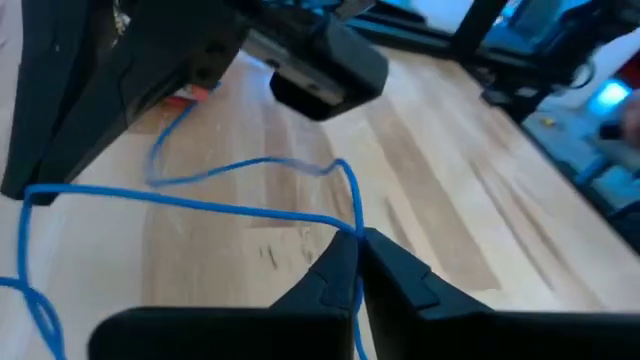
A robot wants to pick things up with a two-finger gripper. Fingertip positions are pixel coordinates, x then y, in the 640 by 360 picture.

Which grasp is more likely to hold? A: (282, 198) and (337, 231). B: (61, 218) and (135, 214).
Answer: B

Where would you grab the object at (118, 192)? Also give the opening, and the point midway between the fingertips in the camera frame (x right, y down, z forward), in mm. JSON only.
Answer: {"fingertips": [[199, 174], [203, 254]], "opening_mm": 56, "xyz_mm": [-70, 16, 186]}

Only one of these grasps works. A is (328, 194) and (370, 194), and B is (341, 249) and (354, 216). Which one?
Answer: A

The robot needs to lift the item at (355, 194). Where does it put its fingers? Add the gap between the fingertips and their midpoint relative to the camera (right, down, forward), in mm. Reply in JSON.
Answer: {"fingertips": [[329, 189], [369, 199]], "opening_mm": 30, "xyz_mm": [19, 8, 225]}

